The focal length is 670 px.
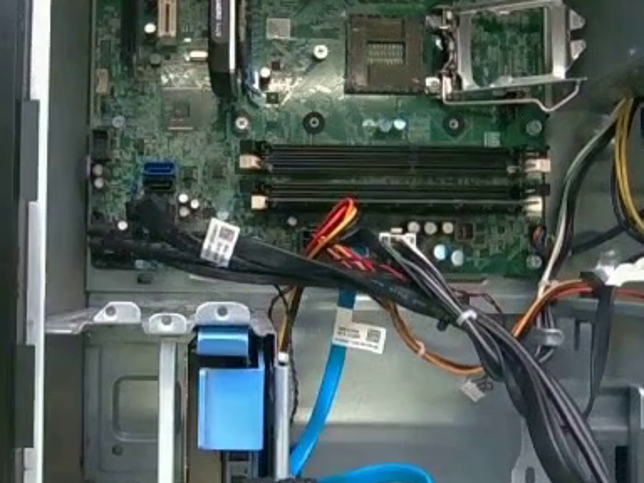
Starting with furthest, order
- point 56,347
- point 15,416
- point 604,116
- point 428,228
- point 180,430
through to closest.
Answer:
point 604,116, point 428,228, point 56,347, point 180,430, point 15,416

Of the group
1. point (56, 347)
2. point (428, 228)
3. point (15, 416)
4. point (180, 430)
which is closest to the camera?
point (15, 416)

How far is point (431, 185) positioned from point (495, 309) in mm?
77

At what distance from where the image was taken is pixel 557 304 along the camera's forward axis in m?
0.351

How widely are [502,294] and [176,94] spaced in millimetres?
208

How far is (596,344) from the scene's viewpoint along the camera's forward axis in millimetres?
299

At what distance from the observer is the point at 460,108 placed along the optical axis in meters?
0.374

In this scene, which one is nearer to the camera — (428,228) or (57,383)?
(57,383)

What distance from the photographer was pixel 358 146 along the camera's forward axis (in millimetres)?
359

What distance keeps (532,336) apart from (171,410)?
205 mm

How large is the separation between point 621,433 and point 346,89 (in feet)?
0.778

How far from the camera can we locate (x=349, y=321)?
0.319 meters

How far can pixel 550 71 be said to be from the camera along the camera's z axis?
0.359m

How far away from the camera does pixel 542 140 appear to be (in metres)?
0.377

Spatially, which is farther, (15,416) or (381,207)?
(381,207)

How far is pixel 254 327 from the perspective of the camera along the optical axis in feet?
0.739

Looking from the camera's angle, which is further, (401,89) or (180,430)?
(401,89)

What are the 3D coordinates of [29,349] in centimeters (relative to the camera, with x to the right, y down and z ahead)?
(-9.0, 3.3, 19.5)

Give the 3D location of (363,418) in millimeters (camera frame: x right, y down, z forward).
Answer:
(22, 99, 377)

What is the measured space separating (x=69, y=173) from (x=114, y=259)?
5.9 centimetres

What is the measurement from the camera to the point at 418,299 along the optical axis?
310 mm

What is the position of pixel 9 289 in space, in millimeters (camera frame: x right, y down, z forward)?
(-94, 14, 191)

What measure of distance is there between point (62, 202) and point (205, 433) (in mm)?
137
